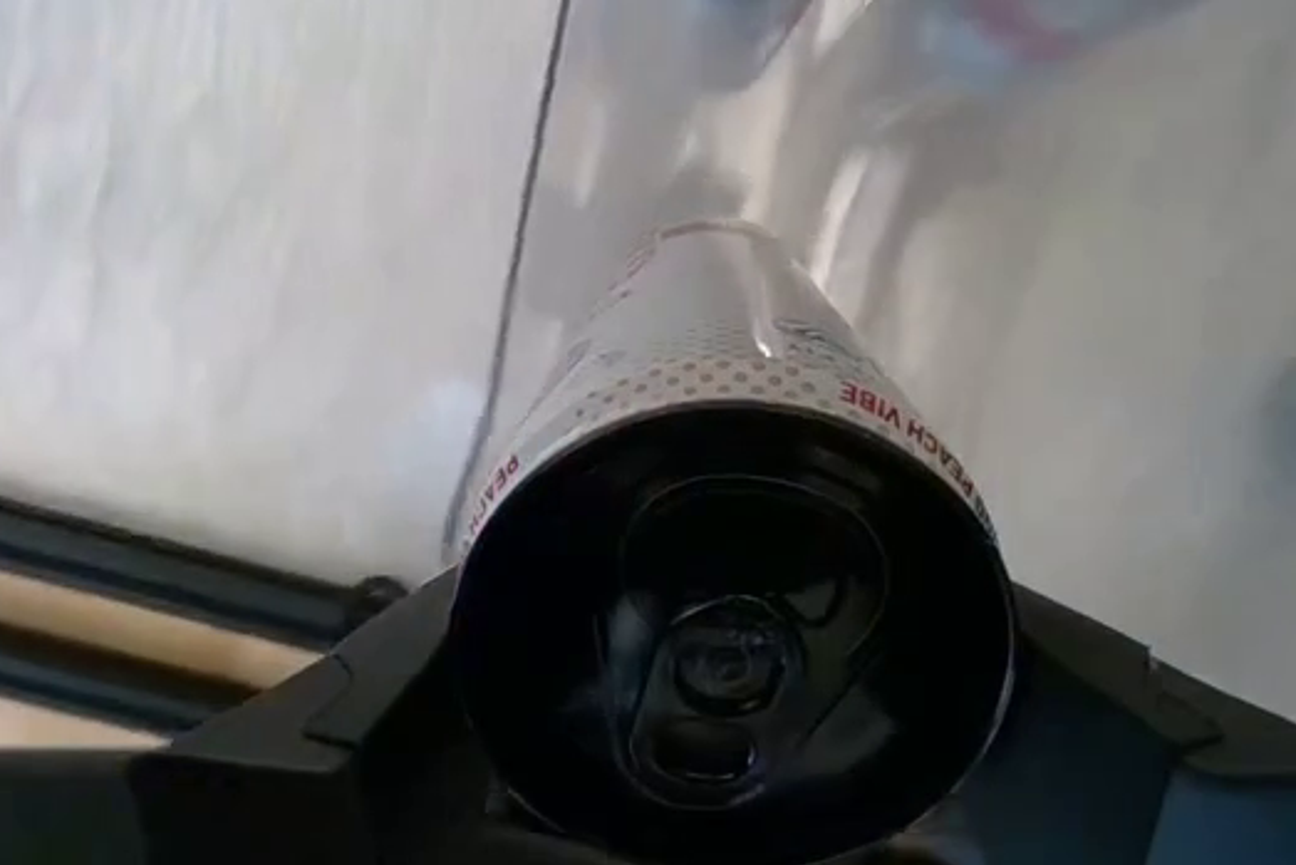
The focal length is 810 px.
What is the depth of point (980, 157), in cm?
27.7
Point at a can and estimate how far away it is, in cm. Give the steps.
Position in the image: (732, 628)
Edge pixels: (494, 765), (920, 416)
Span in the image = √((920 - 494)² + (765 - 416)²) = 551 px
Physical span ≈ 5.7 cm
Depth = focal length · physical span / span in the image = 810 · 5.7 / 551 = 8.4 cm
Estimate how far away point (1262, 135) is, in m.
0.27
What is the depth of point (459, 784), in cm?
8.3
